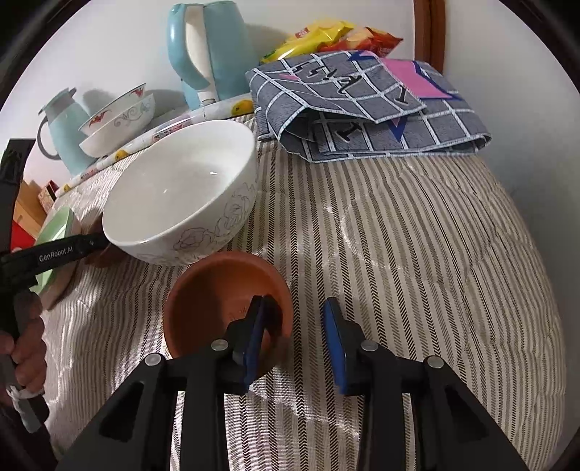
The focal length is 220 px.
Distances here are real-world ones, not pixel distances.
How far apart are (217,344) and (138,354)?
0.297 feet

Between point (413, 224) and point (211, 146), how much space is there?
0.522 ft

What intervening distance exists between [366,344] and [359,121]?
195 mm

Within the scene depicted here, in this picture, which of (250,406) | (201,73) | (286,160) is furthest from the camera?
(201,73)

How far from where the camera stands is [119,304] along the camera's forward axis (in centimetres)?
13.1

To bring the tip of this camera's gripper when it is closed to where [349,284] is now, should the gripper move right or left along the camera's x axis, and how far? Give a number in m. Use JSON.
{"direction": "right", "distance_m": 0.030}

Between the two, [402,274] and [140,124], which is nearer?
[402,274]

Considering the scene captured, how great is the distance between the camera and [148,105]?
0.28 m

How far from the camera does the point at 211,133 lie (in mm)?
147

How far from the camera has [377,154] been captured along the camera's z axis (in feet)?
0.58

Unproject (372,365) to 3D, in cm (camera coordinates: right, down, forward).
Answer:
(2.6, 4.0, 6.3)

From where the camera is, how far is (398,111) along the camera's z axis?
0.17 meters

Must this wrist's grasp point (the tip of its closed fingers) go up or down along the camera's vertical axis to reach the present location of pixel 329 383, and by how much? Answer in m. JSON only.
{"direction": "down", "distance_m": 0.032}

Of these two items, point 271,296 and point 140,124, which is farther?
point 140,124

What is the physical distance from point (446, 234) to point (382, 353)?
0.11m

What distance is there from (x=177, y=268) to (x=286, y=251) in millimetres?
79

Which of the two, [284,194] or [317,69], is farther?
[317,69]

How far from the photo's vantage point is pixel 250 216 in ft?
0.52

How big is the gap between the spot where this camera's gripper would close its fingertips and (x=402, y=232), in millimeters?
83

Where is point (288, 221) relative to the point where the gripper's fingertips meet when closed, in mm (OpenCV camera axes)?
(-5, -53, 22)

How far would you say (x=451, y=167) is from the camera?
0.16 m

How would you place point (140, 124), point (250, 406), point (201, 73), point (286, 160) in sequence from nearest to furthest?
point (250, 406) < point (286, 160) < point (201, 73) < point (140, 124)

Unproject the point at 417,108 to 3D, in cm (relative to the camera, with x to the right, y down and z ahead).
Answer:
(12.4, -13.8, 16.7)

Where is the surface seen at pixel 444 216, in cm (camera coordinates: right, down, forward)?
(11.1, -2.2, 13.7)

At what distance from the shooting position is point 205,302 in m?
0.11

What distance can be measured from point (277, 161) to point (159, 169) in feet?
0.34

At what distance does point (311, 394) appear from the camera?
9.2 cm
